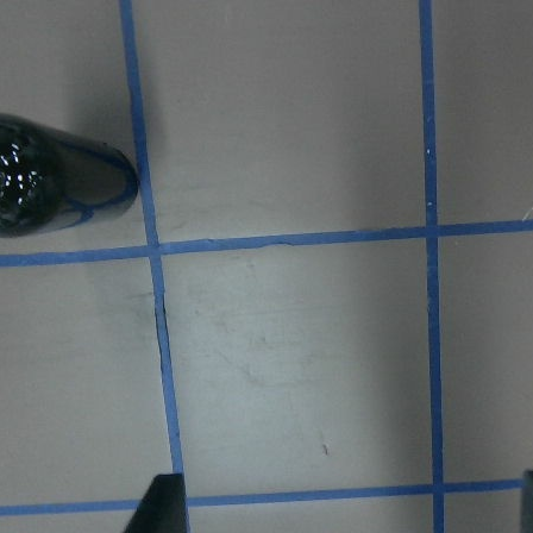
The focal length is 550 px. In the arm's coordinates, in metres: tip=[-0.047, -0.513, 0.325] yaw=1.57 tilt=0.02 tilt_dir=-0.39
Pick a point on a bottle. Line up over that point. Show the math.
Bottle: pixel (11, 175)
Where the gripper would land: (325, 306)
Gap right in the image ≈ -0.173 m
Gap up in the image ≈ 0.103 m
Image right, in the arm's axes = (cos(yaw), sin(yaw)) = (cos(1.57), sin(1.57)) = (0.001, 1.000)
Image up, in the arm's axes = (-sin(yaw), cos(yaw)) = (-1.000, 0.001)
Move = gap right × image right + gap up × image up = -0.173 × (0.001, 1.000) + 0.103 × (-1.000, 0.001) = (-0.103, -0.173) m
New position = tip + move = (-0.047, -0.513) + (-0.103, -0.173) = (-0.150, -0.686) m
Length of the move = √((-0.103)² + (-0.173)²) = 0.201 m
Lined up already (within 0.02 m)? 0.201 ≥ 0.02, so no
